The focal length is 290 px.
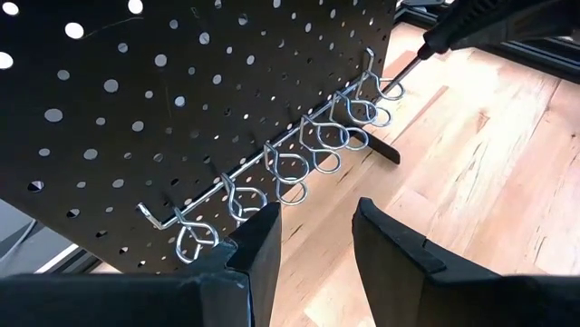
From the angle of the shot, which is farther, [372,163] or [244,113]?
[372,163]

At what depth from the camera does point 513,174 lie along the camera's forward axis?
13.43 inches

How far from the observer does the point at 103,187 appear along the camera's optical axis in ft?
0.520

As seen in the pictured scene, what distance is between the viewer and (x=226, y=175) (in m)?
0.224

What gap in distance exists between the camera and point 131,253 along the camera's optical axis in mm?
200

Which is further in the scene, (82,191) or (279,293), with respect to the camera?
(279,293)

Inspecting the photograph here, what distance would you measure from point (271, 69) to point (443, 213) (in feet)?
0.798

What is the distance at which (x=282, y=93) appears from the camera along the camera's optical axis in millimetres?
219

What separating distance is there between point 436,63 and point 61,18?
49.6 cm

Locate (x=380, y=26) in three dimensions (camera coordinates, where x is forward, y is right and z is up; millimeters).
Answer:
(264, 80, 126)

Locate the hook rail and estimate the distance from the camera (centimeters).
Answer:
(255, 162), 24.0 centimeters

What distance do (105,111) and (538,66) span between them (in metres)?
0.576

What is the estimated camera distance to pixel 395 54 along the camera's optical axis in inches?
19.23

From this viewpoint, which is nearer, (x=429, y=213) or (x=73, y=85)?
(x=73, y=85)

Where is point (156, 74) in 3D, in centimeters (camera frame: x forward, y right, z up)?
(14.5, -6.8, 4.6)

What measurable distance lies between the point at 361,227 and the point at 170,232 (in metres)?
0.167

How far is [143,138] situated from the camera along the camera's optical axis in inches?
6.28

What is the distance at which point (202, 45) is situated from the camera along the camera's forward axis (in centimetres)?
15.4
